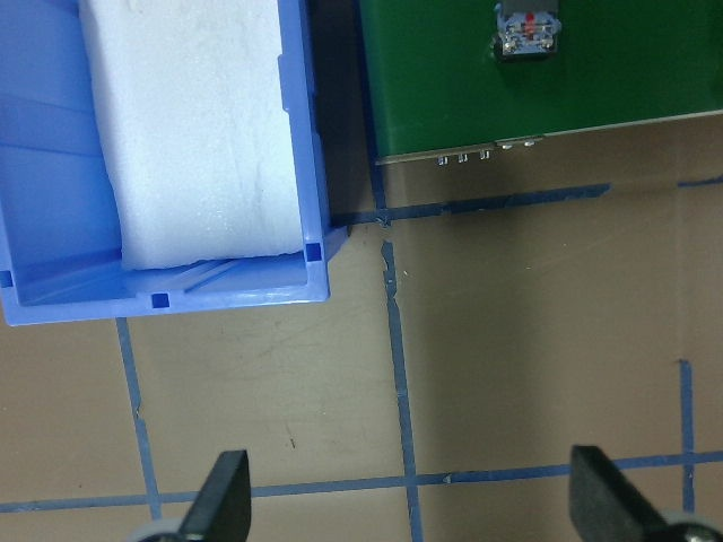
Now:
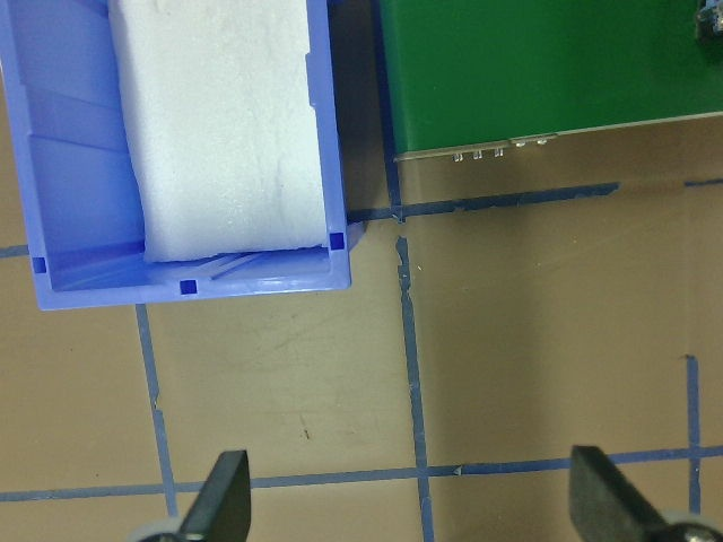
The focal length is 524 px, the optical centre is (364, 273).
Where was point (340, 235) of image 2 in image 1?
[317, 245]
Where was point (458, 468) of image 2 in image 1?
[447, 476]
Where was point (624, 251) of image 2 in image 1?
[615, 254]
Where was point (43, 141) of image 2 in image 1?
[10, 149]
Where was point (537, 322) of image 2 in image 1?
[527, 327]
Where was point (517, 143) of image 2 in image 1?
[504, 146]
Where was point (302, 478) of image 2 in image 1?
[288, 487]
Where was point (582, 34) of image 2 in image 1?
[570, 31]
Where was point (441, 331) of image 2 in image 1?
[428, 337]
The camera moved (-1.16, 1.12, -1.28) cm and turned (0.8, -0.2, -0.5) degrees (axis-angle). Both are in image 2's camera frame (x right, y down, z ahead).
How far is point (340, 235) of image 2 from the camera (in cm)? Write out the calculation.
Match in image 1: (317, 245)
Lens distortion: small
Without the rotation = (317, 245) rotated by (-0.8, 0.2, 0.5) degrees = (319, 252)
Shift in x = 319 - 340 = -21 px
Pixels from centre = 319 - 364 = -45 px
Depth = (focal length · move right - pixels from centre · move ahead) / shift = (524 · (-1.16) - (-45) · (-1.28)) / (-21) = (-607.84 - 57.6) / (-21) = -665.44 / (-21) = 31.7 cm
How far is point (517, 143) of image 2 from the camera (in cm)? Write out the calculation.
Match in image 1: (504, 146)
Lens distortion: small
Without the rotation = (504, 146) rotated by (-0.8, 0.2, 0.5) degrees = (507, 155)
Shift in y = 155 - 143 = 12 px
Pixels from centre = 155 - 273 = -118 px
Depth = (focal length · move down - pixels from centre · move ahead) / shift = (524 · 1.12 - (-118) · (-1.28)) / 12 = (586.88 - 151.04) / 12 = 435.84 / 12 = 36.3 cm
